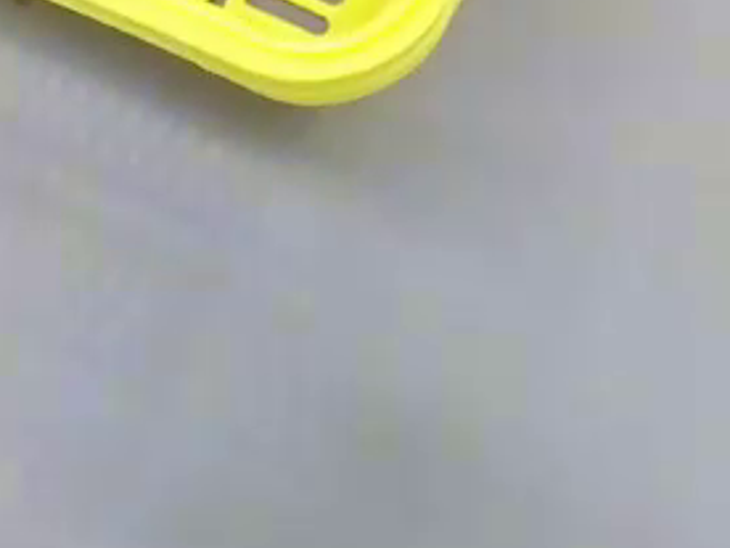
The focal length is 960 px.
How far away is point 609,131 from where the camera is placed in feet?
1.209

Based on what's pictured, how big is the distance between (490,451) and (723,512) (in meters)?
0.101

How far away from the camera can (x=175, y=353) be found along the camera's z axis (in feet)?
1.184

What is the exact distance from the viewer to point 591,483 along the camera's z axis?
0.360 meters

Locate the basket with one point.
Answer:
(358, 30)

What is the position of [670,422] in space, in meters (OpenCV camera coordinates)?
(0.121, 0.056, 0.362)

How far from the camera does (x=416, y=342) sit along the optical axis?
0.362 metres

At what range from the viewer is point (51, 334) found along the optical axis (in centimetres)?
36.1

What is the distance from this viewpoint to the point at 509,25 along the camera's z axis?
370 mm

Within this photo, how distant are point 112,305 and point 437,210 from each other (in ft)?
0.427

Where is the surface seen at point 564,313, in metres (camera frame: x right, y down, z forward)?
(0.077, 0.014, 0.364)

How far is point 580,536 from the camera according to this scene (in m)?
0.359

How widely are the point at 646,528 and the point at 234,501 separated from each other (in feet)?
0.535

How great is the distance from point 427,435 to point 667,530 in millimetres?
105

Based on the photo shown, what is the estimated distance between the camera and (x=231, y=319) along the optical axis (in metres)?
0.362
